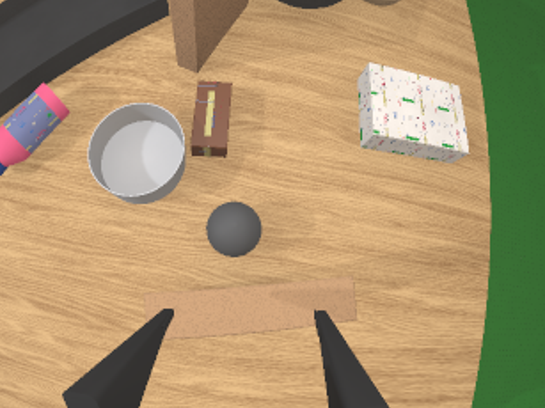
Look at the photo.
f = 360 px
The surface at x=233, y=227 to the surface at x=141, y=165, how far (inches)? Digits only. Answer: 5.5
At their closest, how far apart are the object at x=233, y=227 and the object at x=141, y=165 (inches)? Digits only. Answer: 2.1
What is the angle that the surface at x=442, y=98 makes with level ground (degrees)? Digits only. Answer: 0
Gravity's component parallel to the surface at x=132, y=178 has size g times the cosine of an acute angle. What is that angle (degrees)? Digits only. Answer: 90
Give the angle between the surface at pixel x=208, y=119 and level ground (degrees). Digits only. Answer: 0
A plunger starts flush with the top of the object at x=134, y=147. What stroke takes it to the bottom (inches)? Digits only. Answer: 1.5
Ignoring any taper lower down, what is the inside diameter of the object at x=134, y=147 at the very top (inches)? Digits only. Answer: 4.1
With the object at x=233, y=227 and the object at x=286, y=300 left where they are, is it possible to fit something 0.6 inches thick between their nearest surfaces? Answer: yes
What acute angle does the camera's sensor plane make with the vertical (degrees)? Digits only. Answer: 74
